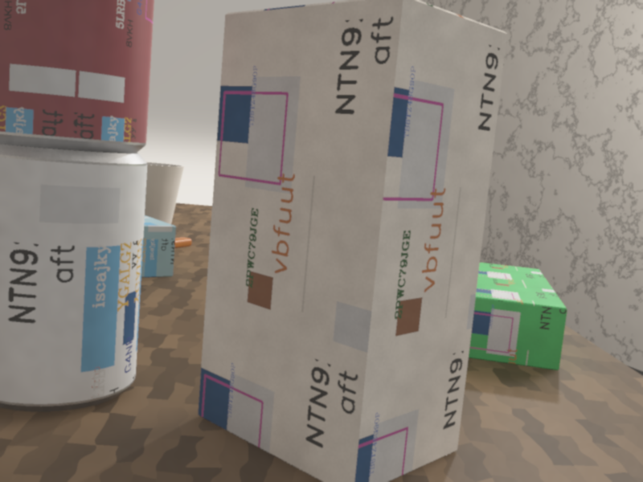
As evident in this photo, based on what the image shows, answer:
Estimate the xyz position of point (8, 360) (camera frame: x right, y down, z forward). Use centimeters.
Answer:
(-12.8, 4.9, 28.7)

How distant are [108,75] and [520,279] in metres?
0.333

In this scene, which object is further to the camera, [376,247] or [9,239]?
[9,239]

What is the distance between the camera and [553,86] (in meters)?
3.945

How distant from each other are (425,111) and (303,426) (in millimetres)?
122

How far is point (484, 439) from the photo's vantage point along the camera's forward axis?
30.7cm

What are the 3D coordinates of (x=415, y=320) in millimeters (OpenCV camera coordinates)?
(34, 29, 254)

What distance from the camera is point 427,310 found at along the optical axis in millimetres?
259

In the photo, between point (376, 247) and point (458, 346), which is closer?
point (376, 247)

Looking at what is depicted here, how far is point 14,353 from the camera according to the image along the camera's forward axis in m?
0.286

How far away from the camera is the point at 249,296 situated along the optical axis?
0.912 ft

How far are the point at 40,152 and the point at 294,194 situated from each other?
10.5 cm

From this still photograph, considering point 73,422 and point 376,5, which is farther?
point 73,422

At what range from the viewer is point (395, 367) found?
250 millimetres

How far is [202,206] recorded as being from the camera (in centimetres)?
123.2

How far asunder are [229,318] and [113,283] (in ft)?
0.179

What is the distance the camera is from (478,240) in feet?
0.912

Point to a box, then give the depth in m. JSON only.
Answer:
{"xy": [348, 231], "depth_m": 0.241}
